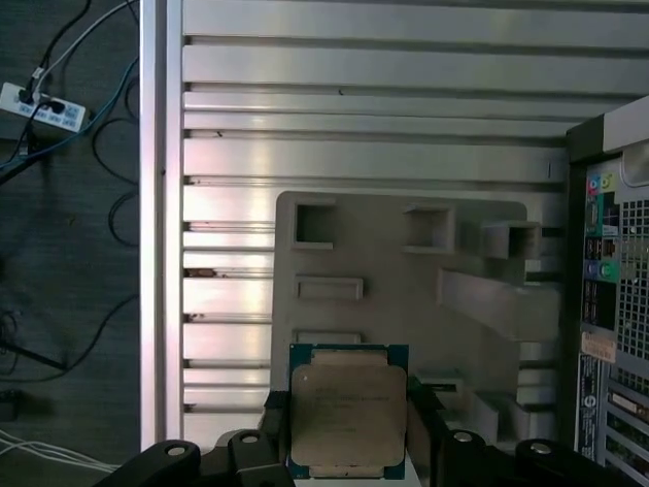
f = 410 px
Check whether the distance from the camera to pixel column 174, row 163 exceeds 60 cm. no
Check whether the distance from the camera to pixel column 589, row 253 exceeds 70 cm. no
Check whether the distance from the camera to the grey tray at column 386, row 260 exceeds 20 cm. yes
Check whether the distance from the camera to pixel column 406, row 108 exceeds 70 cm. no
